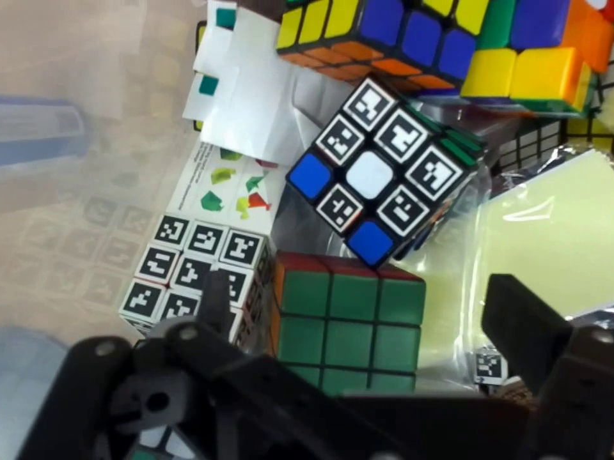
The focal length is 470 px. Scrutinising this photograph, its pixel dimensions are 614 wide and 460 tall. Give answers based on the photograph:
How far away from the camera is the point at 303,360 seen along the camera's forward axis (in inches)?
7.02

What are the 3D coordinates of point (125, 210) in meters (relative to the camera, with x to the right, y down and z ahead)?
(-0.142, -0.015, 0.358)

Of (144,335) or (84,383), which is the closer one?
(84,383)

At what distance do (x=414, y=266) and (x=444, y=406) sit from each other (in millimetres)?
136

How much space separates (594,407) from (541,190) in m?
0.14

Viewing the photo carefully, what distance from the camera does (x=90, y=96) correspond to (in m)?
0.35

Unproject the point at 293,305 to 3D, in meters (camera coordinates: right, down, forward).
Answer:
(-0.005, 0.028, 0.177)

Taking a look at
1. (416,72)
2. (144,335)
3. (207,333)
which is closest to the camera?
(207,333)

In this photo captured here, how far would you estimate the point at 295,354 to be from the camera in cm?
17.8

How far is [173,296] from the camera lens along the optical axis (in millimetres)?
210

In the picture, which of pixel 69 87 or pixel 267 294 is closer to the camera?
pixel 267 294

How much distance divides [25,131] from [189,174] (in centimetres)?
12.5

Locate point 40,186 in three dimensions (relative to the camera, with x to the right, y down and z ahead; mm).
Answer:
(-207, -34, 351)

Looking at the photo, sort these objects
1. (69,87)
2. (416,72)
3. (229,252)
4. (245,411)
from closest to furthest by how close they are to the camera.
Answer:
(245,411) → (416,72) → (229,252) → (69,87)

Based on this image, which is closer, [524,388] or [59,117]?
[524,388]

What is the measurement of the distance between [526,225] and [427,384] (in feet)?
0.28

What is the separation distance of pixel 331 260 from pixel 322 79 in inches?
3.24

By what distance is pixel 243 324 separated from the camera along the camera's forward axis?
20.9 cm

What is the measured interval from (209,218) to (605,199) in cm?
17.2

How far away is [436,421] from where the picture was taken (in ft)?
0.30

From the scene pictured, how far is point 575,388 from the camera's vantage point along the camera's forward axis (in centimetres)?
9.3

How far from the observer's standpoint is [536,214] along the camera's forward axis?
213 millimetres

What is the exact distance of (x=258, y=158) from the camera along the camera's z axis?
0.21 meters
